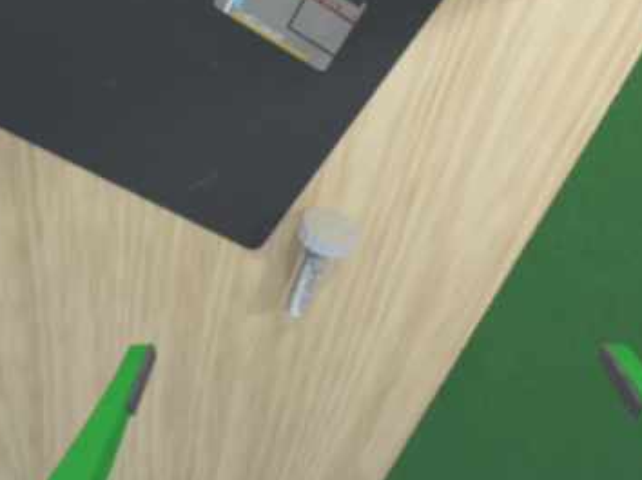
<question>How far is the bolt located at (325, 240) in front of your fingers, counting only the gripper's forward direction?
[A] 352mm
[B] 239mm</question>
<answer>B</answer>
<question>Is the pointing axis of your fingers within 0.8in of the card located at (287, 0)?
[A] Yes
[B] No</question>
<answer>B</answer>
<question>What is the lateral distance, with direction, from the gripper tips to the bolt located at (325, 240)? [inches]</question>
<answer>Left by 0.4in</answer>
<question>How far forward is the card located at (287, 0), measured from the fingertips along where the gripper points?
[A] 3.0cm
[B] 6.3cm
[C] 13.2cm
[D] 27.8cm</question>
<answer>D</answer>
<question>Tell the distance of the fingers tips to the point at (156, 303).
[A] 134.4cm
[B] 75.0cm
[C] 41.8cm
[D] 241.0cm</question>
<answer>C</answer>
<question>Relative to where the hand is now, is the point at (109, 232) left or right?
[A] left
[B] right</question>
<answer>A</answer>
